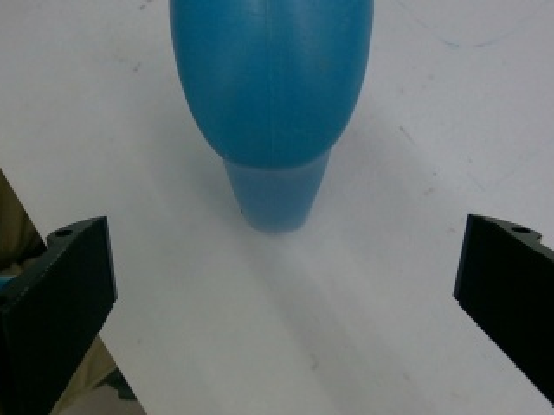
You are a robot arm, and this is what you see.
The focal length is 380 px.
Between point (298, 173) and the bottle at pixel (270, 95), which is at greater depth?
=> Point (298, 173)
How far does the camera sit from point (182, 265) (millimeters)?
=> Around 236 millimeters
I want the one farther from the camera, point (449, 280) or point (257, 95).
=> Point (449, 280)
